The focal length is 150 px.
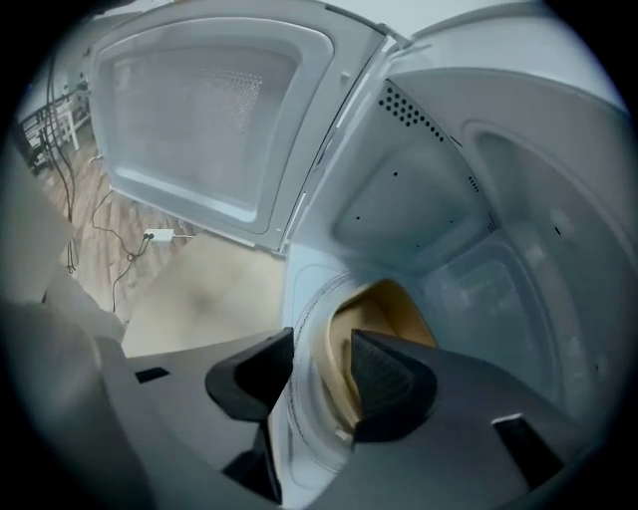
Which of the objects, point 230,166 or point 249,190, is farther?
point 249,190

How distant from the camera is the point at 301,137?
0.10 m

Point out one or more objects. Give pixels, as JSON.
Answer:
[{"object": "clear round container", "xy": [302, 418]}]

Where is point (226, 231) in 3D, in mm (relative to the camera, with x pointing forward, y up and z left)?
(180, 34, 126)

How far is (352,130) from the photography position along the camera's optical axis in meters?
0.09

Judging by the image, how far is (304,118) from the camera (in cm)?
8.4

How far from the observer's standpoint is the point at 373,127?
0.265 feet

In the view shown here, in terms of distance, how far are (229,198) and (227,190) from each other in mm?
10

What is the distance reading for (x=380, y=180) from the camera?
137 mm

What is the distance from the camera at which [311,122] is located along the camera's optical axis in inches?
3.36

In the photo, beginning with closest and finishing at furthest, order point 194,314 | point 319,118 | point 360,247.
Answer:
point 319,118
point 194,314
point 360,247

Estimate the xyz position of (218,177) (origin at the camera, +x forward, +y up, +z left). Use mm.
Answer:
(129, 82, 107)

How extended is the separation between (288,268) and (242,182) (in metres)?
0.10

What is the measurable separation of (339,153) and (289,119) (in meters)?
0.04

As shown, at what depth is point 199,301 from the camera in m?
0.15

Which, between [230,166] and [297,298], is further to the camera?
[297,298]

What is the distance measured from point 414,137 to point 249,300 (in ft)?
0.77

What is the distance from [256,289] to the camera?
0.616 ft
